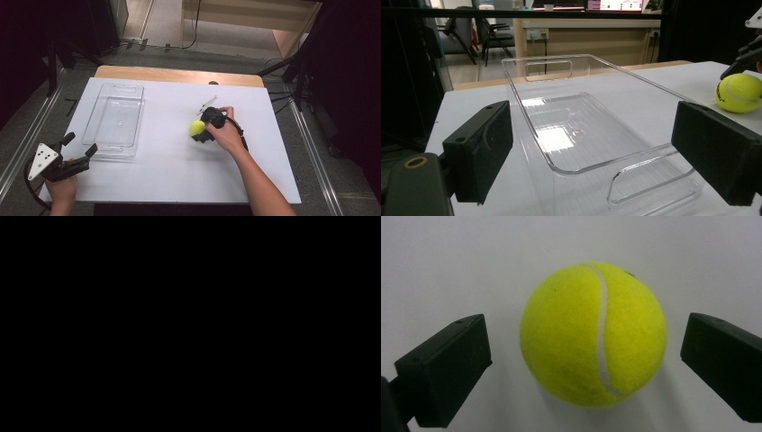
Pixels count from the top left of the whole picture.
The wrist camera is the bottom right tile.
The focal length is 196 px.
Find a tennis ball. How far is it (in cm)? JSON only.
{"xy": [593, 334], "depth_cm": 6.6}
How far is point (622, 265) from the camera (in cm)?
13.8
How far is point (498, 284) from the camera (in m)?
0.140
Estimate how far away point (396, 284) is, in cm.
14.3
